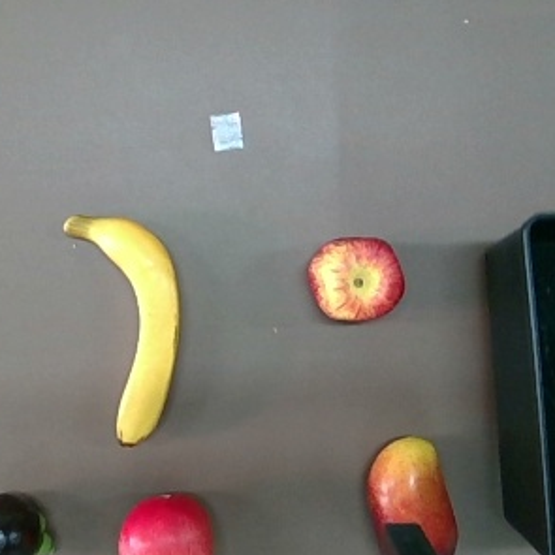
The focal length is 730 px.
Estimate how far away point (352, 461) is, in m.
0.613
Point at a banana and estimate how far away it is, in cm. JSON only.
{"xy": [147, 328], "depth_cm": 57.9}
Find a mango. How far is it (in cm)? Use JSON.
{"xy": [414, 497], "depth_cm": 56.1}
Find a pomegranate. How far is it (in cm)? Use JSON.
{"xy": [168, 546], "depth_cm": 55.5}
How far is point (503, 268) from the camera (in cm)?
55.0
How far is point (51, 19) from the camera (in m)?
0.596
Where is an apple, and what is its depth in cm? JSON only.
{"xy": [356, 281], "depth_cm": 55.0}
